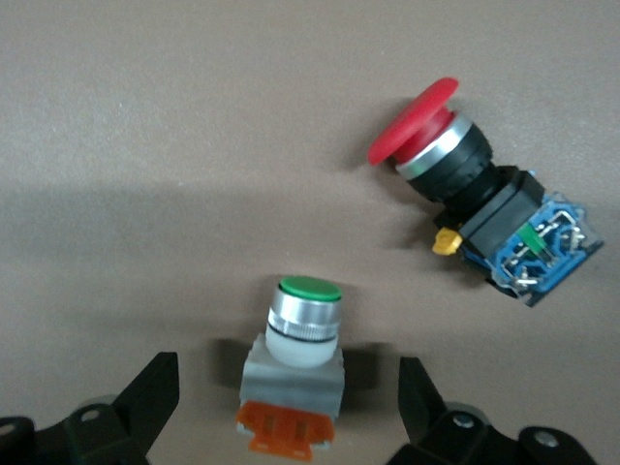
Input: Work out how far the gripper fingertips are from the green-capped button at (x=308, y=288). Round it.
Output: I'd put it at 5 centimetres.
